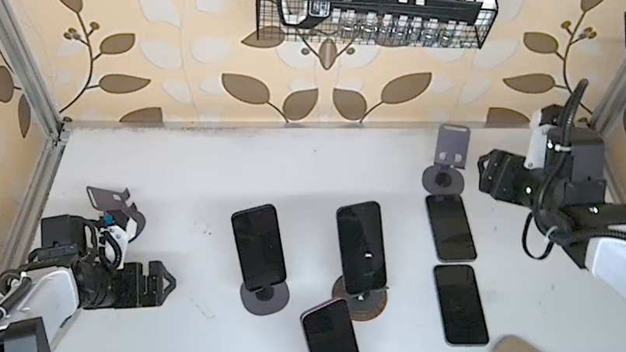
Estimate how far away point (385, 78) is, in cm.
117.0
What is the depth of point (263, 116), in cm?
124.5
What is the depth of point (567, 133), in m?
0.662
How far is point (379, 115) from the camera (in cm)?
123.9
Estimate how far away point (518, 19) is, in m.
1.052
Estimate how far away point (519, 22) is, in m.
1.052
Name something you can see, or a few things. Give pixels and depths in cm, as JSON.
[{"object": "black smartphone", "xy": [452, 230], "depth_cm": 105.8}, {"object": "black smartphone", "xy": [331, 343], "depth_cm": 78.4}, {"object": "black smartphone", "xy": [358, 224], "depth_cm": 88.0}, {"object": "wooden base phone stand", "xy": [366, 306], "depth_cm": 96.4}, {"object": "black smartphone", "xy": [259, 228], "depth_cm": 87.5}]
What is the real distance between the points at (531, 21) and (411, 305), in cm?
57.3
